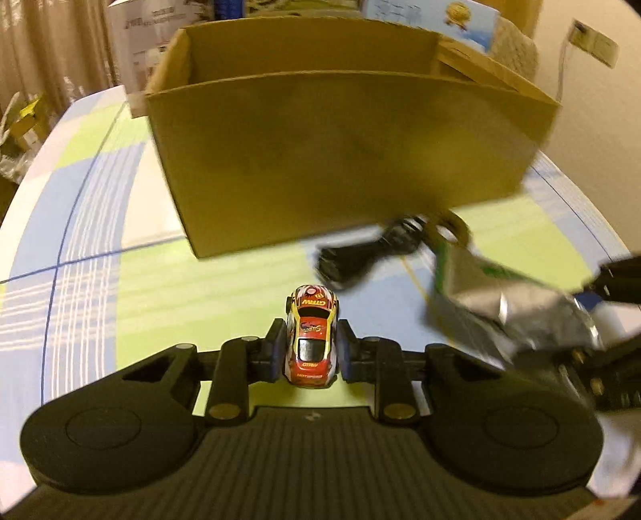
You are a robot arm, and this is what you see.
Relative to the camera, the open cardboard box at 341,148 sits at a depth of 16.6 centimeters.
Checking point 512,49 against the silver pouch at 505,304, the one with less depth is the silver pouch at 505,304.
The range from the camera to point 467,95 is 15.4 centimeters.
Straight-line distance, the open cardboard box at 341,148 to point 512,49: 86.1 centimeters.
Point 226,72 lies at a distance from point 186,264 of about 22.5 centimeters.
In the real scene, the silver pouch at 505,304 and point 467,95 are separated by 13.1 centimeters, point to point.
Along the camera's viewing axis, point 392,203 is 22.4 centimeters out.
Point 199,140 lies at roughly 13.6 centimeters from the camera.
